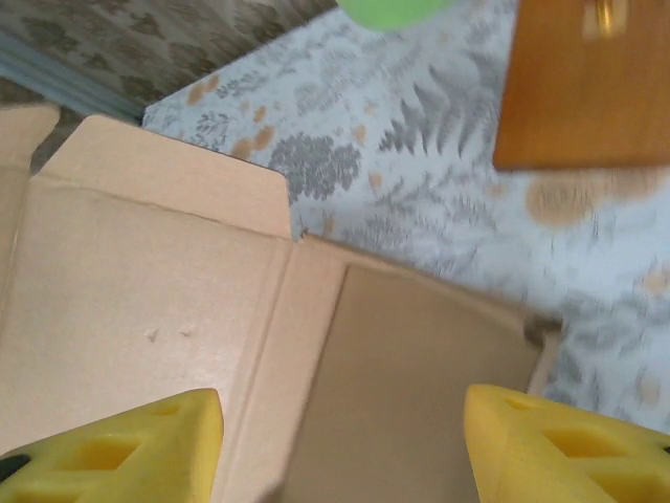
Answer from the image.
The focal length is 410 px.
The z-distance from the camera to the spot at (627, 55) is 25.9 centimetres.
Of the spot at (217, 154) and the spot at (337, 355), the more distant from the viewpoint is the spot at (337, 355).
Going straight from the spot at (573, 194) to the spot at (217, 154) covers 23.2 centimetres.
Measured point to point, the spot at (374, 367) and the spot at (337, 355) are 3.1 centimetres apart.
